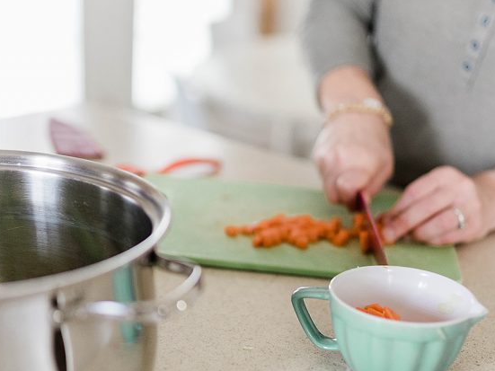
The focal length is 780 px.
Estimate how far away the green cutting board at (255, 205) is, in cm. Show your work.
Edges: (170, 218), (455, 250)
Actual size ≈ 36.4 cm
Size in pixels = √((455 - 170)² + (250 - 218)²) = 287 px
Distance = focal length · actual size / size in pixels = 780 · 36.4 / 287 = 98.9 cm
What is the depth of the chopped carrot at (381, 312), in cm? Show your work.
Edges: (358, 307), (400, 319)
Actual size ≈ 3.8 cm
Size in pixels = √((400 - 358)² + (319 - 307)²) = 44 px
Distance = focal length · actual size / size in pixels = 780 · 3.8 / 44 = 67.4 cm
